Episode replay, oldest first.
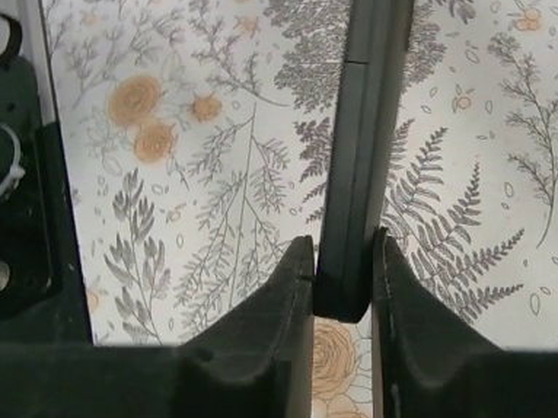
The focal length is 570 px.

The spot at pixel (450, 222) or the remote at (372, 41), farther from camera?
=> The spot at pixel (450, 222).
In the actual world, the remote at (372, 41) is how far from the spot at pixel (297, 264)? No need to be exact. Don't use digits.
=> Five centimetres.
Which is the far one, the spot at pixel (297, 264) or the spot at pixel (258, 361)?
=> The spot at pixel (297, 264).
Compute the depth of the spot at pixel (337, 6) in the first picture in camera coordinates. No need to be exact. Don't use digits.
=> Thirty-seven centimetres.
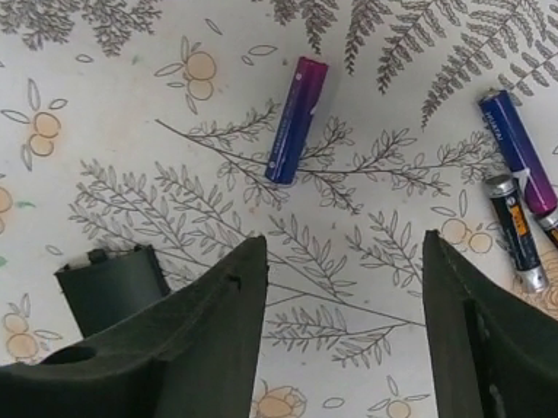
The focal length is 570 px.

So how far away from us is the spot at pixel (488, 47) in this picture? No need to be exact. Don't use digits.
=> Eighteen centimetres.
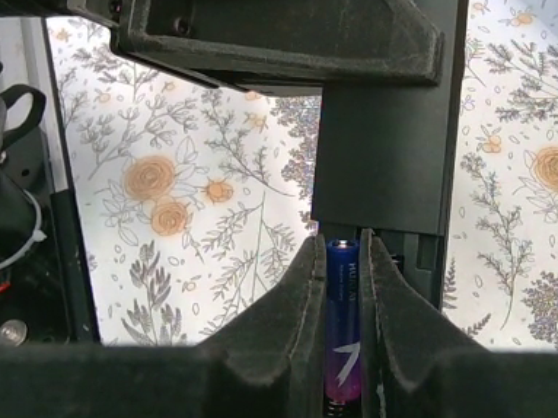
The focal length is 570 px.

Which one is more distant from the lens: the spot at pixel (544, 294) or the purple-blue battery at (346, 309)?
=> The spot at pixel (544, 294).
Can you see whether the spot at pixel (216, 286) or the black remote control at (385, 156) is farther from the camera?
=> The spot at pixel (216, 286).
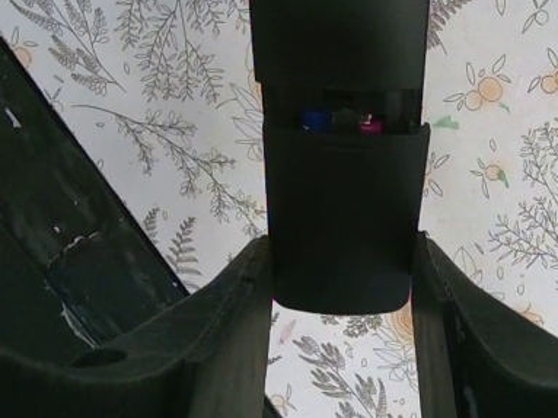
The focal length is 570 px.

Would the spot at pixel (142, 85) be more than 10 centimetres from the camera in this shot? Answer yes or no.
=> Yes.
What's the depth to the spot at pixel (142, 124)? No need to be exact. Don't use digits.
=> Thirty centimetres.
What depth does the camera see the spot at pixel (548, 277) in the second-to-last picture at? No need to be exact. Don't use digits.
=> Thirty-five centimetres.
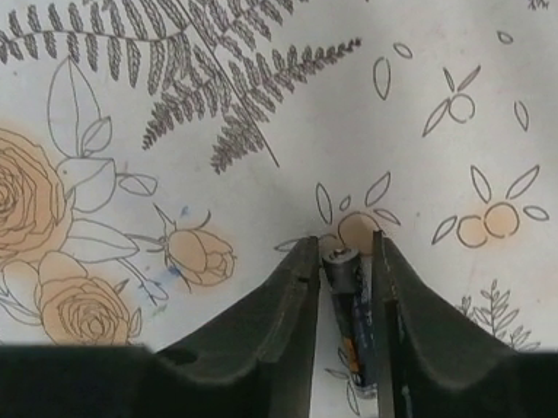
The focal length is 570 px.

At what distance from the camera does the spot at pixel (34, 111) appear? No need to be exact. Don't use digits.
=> Fifteen centimetres.
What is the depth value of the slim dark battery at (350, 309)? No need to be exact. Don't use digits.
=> Fifteen centimetres.
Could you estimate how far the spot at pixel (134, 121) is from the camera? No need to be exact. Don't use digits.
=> Fifteen centimetres.
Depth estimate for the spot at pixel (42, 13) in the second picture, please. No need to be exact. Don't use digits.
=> Twenty centimetres.
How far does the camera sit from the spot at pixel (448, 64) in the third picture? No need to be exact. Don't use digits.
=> Fourteen centimetres.
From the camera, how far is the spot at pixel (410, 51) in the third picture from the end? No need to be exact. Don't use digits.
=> Fourteen centimetres.
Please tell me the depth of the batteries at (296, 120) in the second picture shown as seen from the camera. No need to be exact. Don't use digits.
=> Nineteen centimetres.
